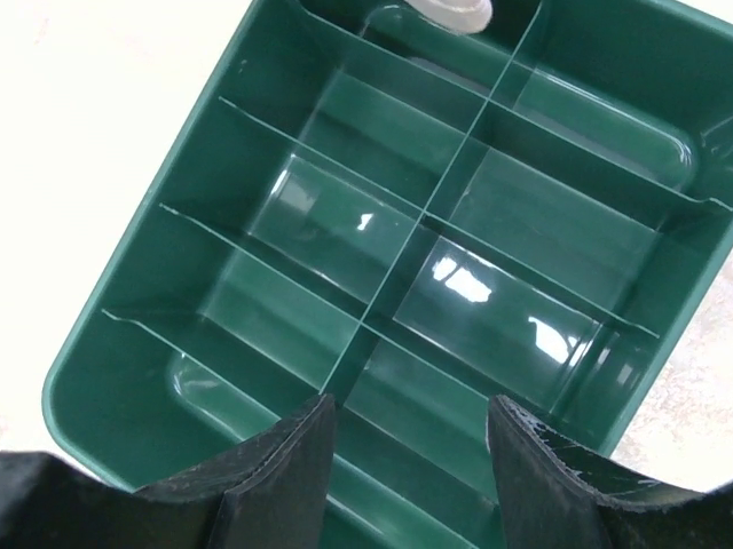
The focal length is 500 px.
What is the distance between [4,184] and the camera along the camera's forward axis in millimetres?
377

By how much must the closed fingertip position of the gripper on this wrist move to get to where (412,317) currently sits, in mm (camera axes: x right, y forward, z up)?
(15, 148, 12)

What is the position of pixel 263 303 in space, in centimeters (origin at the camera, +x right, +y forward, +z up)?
(-6.3, 31.9, -1.8)

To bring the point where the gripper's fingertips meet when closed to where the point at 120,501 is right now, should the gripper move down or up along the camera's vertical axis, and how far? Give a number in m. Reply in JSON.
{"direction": "up", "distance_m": 0.019}

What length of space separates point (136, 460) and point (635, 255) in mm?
286

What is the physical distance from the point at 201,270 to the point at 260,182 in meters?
0.064

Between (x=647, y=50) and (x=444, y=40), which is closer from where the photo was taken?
(x=647, y=50)

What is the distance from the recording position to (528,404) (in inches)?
10.69

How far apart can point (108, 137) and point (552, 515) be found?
37.5 centimetres

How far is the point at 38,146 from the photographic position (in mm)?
372

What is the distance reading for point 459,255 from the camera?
289mm

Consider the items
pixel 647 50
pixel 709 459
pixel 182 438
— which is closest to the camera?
pixel 647 50

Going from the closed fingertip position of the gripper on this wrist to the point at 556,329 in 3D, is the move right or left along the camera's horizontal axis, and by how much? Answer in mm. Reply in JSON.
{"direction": "right", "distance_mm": 94}

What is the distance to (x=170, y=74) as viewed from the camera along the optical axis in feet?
1.145

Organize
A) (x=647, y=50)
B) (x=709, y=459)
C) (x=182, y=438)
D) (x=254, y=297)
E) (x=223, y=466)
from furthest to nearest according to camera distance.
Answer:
1. (x=254, y=297)
2. (x=182, y=438)
3. (x=709, y=459)
4. (x=647, y=50)
5. (x=223, y=466)

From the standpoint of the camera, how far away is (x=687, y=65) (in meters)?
0.213

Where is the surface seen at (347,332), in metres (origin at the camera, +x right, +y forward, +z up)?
(-0.011, 0.304, -0.035)

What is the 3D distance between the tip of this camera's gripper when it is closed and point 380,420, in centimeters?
15.7

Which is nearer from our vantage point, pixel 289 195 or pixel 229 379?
pixel 229 379

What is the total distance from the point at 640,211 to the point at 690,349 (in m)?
0.082

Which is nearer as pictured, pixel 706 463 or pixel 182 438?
pixel 706 463

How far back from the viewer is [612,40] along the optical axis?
0.229 m

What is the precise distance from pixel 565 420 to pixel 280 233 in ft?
0.661

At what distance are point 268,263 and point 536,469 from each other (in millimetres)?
222

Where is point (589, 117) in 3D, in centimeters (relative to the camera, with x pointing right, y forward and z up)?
(12.8, 27.5, 9.1)

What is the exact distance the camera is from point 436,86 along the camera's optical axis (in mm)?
252

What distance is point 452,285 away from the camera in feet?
0.947
